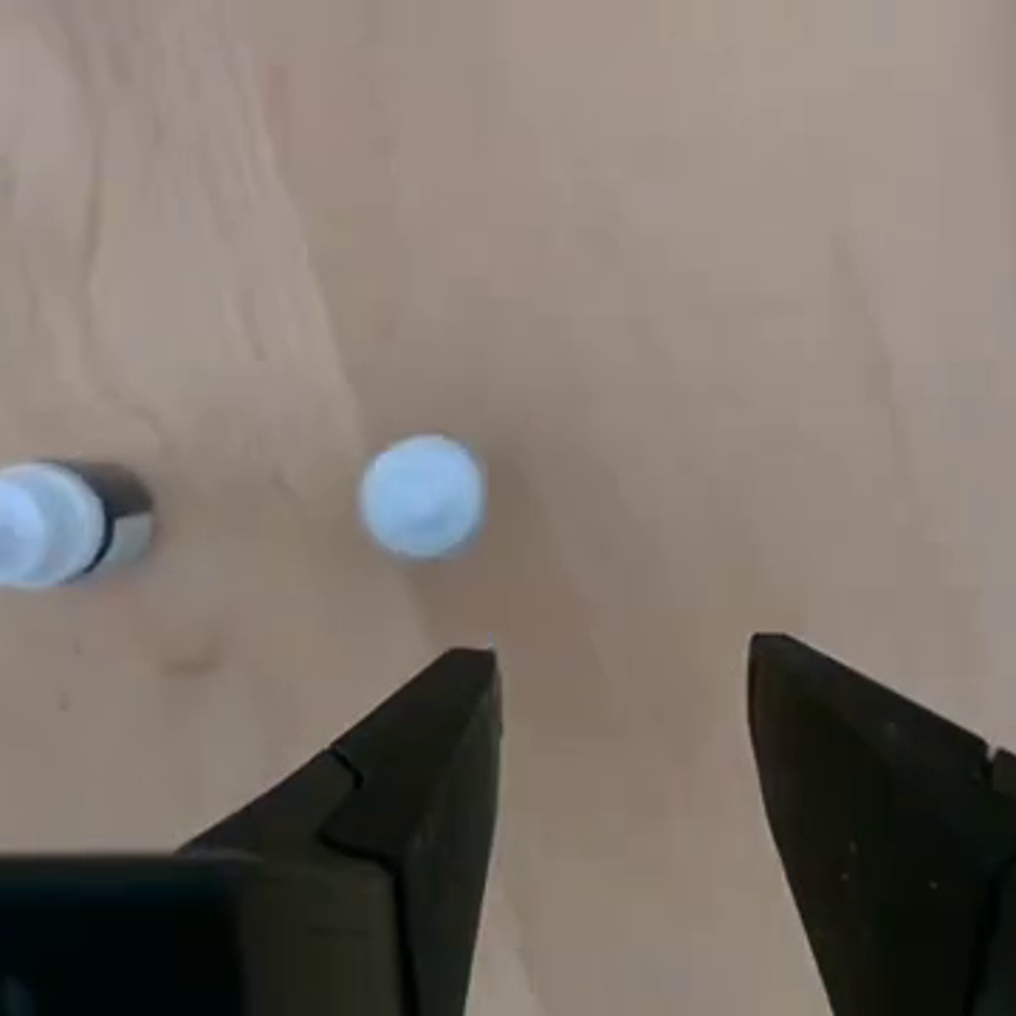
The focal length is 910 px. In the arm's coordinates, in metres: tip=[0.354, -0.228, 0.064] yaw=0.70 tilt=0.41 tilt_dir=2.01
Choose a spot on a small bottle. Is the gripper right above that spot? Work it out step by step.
Small bottle: pixel (46, 523)
Where the gripper would land: (566, 628)
Error right in the image: about -0.075 m
Error up in the image: about 0.017 m
Image right, in the arm's axes = (cos(yaw), sin(yaw)) = (cos(0.70), sin(0.70)) = (0.765, 0.644)
Image up, in the arm's axes = (-sin(yaw), cos(yaw)) = (-0.644, 0.765)
Move = error right * image right + error up * image up = -0.075 * (0.765, 0.644) + 0.017 * (-0.644, 0.765) = (-0.068, -0.035) m
Goal = tip + move = (0.354, -0.228) + (-0.068, -0.035) = (0.286, -0.263) m
Distance to move = sqrt((-0.068)^2 + (-0.035)^2) = 0.076 m
Lined up (within 0.02 m)? 0.076 >= 0.02, so no
